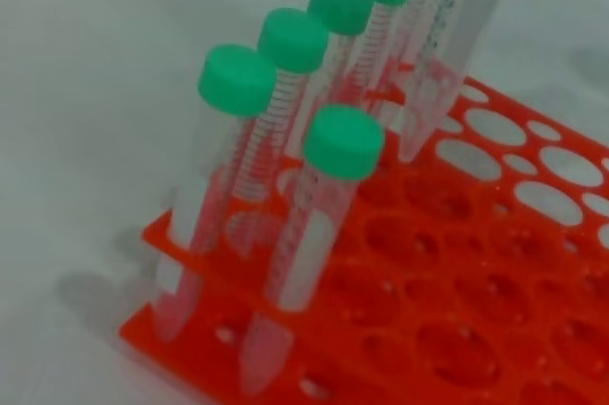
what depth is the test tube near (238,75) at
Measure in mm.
261 mm, roughly.
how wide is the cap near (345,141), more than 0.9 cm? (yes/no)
Yes.
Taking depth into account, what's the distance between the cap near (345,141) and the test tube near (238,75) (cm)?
3.5 cm
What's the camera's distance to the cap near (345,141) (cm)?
Maybe 25.3 cm.
